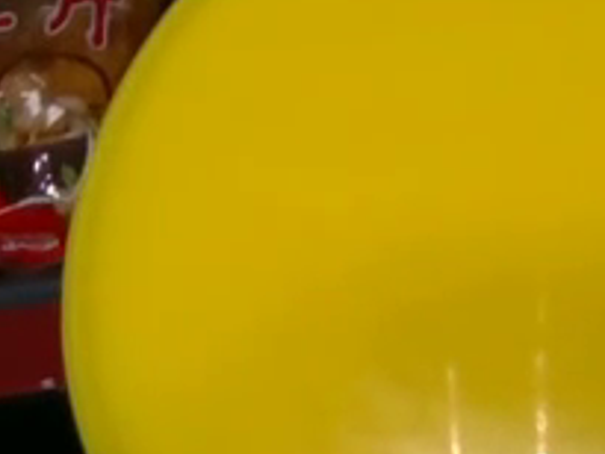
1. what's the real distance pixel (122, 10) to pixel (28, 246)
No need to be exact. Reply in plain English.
About 13 cm apart.
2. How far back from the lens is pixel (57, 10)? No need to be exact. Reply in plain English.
The camera is 52 cm from pixel (57, 10).
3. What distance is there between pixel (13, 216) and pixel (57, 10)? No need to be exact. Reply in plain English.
They're about 11 cm apart.
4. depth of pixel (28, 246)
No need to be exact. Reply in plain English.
Estimated at 49 cm.
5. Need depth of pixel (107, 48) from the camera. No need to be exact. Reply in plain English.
Roughly 51 cm from the viewpoint.
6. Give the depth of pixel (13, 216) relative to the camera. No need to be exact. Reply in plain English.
It's roughly 49 cm from the lens.
